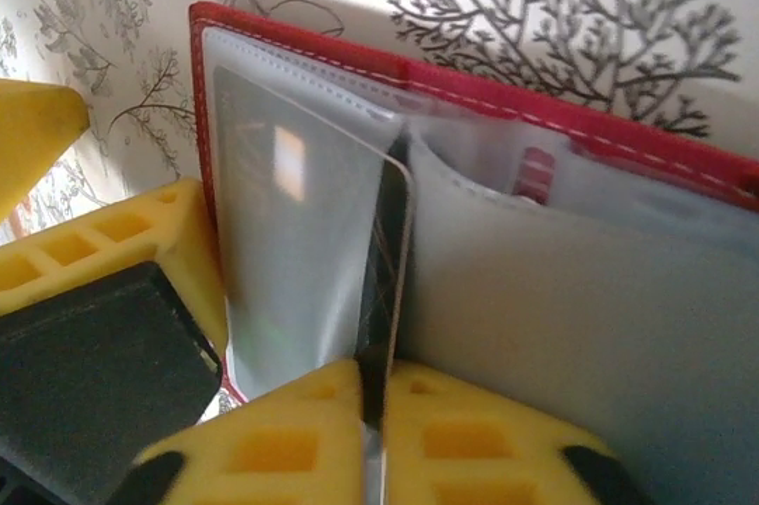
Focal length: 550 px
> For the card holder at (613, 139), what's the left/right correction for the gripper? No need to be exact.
0.03 m right
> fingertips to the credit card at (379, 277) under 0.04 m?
yes
